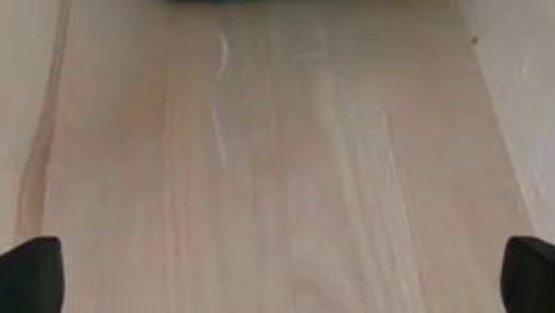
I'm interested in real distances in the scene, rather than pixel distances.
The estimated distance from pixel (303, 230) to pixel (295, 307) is 3 centimeters.
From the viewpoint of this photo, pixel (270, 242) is 25 centimeters away.
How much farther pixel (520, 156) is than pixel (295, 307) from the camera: 4 centimeters.
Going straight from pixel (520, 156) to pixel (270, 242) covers 11 centimeters.
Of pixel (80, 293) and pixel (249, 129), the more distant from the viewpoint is pixel (249, 129).
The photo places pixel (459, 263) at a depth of 26 centimeters.
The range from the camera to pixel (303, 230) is 26 centimeters.
